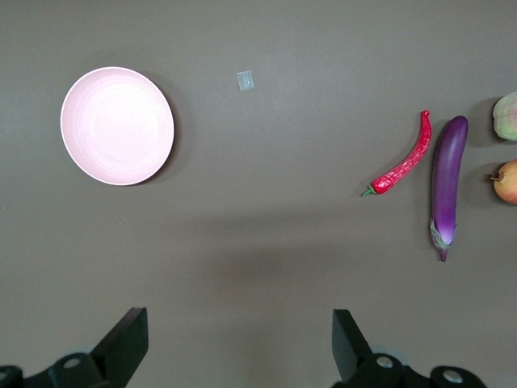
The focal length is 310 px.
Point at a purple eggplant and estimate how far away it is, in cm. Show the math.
Location: (451, 143)
Edges: (437, 250), (454, 118)
Apparent size = sqrt((454 - 437)^2 + (250 - 118)^2) = 133 px
True size: about 22.4 cm
Depth = focal length * true size / apparent size = 310 * 22.4 / 133 = 52.2 cm
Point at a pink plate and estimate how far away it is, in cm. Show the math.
Location: (117, 123)
Edges: (117, 67), (117, 184)
Apparent size = 184 - 67 = 117 px
True size: about 19.8 cm
Depth = focal length * true size / apparent size = 310 * 19.8 / 117 = 52.5 cm
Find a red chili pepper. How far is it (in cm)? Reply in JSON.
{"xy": [386, 181], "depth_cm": 52.7}
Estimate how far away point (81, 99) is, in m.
0.540
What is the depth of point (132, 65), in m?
0.538
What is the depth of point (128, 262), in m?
0.601
